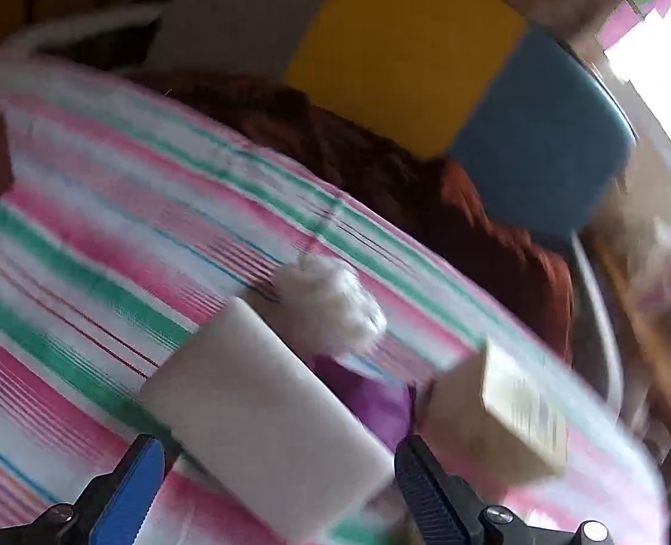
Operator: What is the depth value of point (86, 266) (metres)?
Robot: Point (86, 266) is at a depth of 0.165 m.
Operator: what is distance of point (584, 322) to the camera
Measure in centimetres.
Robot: The depth of point (584, 322) is 60.6 cm.
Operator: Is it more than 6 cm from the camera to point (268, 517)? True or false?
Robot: True
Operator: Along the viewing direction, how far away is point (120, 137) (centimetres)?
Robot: Point (120, 137) has a depth from the camera of 24.7 cm.
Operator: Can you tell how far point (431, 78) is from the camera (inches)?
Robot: The camera sees point (431, 78) at a depth of 26.9 in.
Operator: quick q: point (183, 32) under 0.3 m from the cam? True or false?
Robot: False
